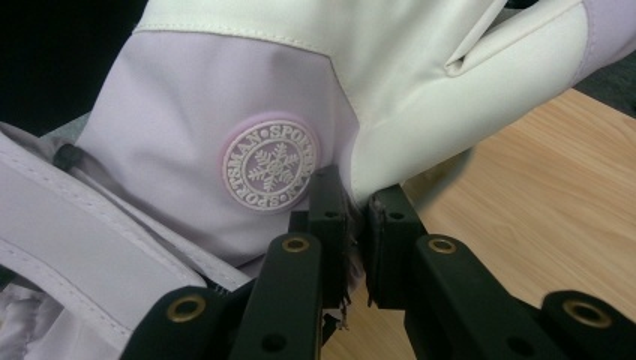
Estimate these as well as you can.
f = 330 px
Before I do anything, I need to know how wide the round snowflake badge at (272,170) is. (Unit: inches) Digits only. Answer: 1.0
i need the depth for the glove at (225,113)
(Unit: inches) Digits only. Answer: 3.1
